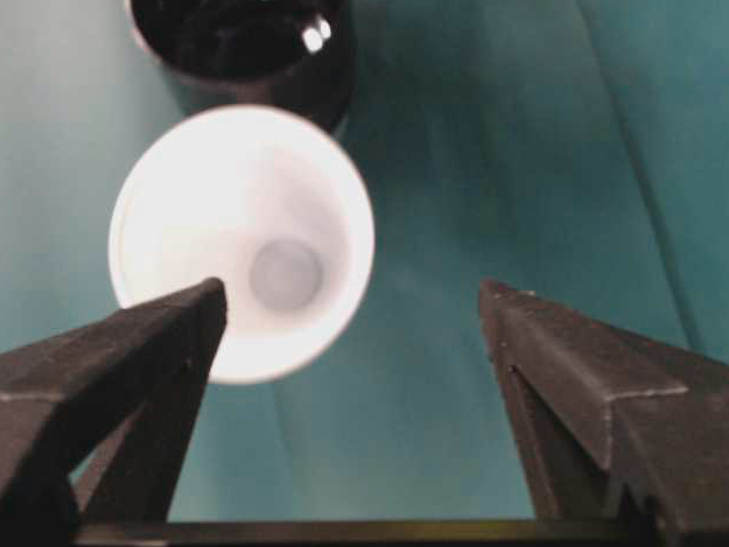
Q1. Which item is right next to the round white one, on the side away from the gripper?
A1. A dark, shiny, round cup-like container is right next to it.

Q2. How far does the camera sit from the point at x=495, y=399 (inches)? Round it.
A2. 11in.

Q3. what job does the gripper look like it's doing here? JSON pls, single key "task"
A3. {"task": "probably reaching to pick up or having just released a cup"}

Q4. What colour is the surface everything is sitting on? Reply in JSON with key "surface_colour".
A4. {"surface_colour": "teal"}

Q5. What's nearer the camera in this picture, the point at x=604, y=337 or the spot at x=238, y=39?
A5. The point at x=604, y=337.

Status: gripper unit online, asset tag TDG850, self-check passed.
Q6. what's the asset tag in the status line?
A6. The asset tag is TDG850.

